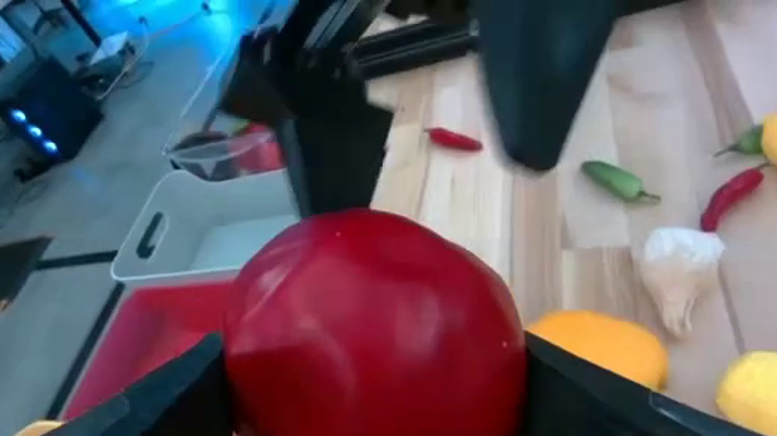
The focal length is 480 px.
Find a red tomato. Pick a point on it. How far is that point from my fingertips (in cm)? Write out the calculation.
Where the fingertips would meet: at (372, 357), depth ≈ 11.0 cm
Red tomato: at (374, 341), depth ≈ 7.9 cm
Forward = object depth - fingertip depth = 7.9 - 11.0 = -3.1 cm
Right of the fingertips ≈ -0.3 cm
Down from the fingertips ≈ -0.8 cm
Total distance = sqrt(forward^2 + right^2 + down^2) = sqrt((-3.1)^2 + (-0.3)^2 + (-0.8)^2) = 3.2 cm
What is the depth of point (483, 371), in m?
0.082
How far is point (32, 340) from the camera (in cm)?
211.3
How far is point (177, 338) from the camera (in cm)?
44.8
